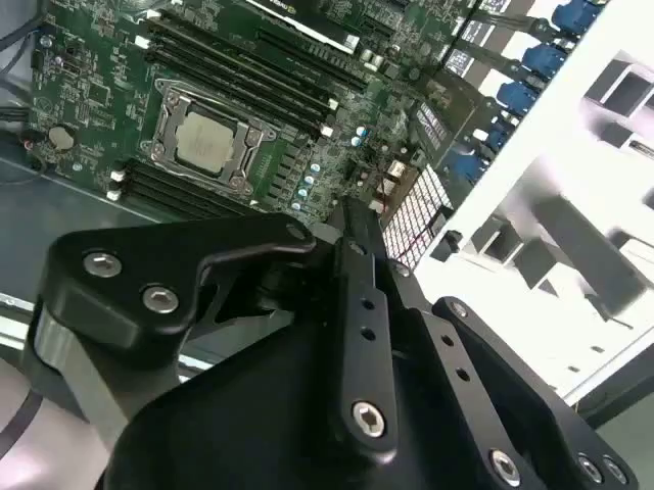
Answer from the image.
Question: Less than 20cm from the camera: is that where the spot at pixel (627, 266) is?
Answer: nope

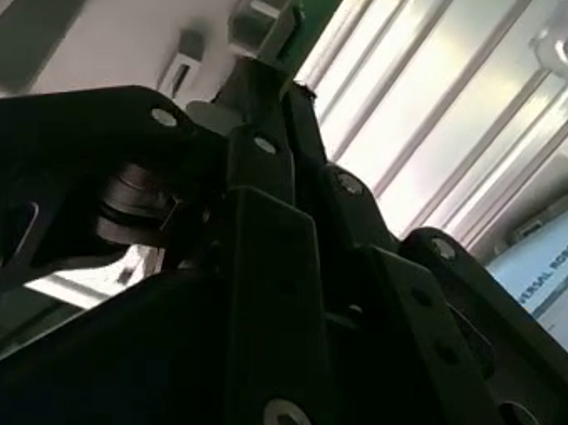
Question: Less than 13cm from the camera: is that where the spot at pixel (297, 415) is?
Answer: yep

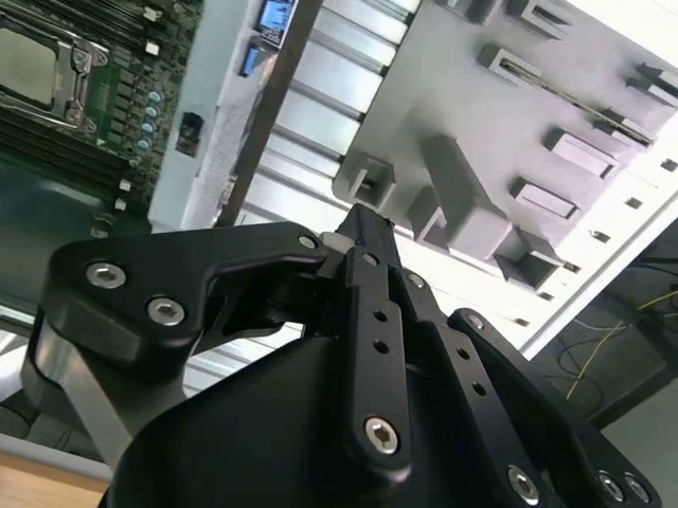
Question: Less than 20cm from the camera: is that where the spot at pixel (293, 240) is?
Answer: yep

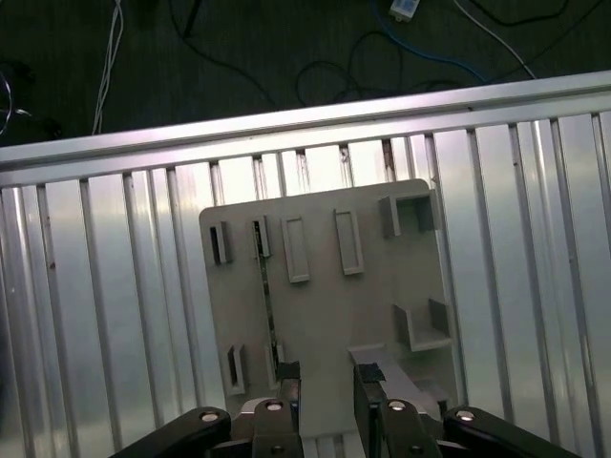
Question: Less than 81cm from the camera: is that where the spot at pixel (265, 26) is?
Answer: nope

